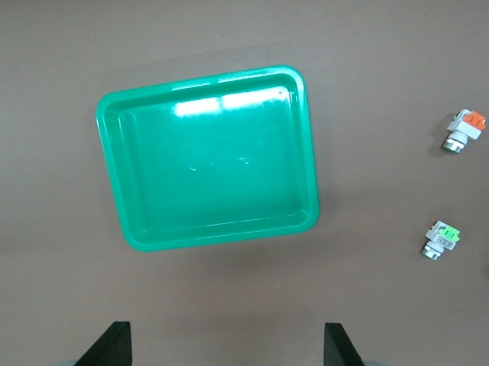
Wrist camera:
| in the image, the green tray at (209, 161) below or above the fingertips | above |
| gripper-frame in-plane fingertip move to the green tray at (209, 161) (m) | 0.06 left, 0.10 up |
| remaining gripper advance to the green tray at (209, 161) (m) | 0.40 |
